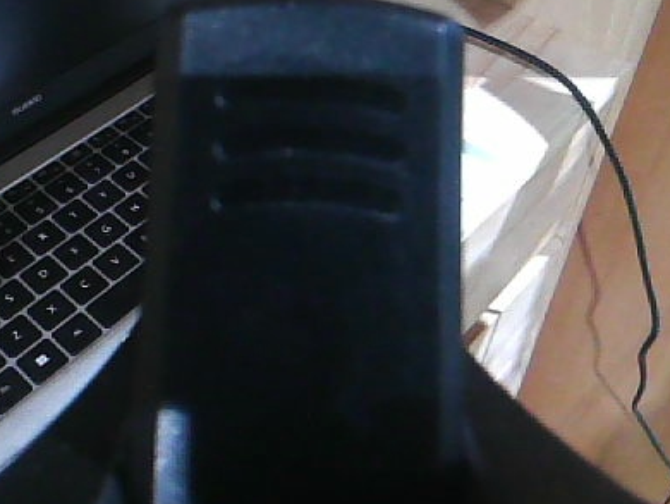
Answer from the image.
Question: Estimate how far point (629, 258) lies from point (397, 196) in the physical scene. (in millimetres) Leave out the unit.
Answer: 787

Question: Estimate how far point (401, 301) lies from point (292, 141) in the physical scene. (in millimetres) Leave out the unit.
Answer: 20

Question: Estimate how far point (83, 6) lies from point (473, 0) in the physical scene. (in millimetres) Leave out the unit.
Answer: 273

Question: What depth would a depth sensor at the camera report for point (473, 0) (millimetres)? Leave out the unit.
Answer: 589

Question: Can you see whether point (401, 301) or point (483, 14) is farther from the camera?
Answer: point (483, 14)

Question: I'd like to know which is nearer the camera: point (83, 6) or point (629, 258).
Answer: point (83, 6)

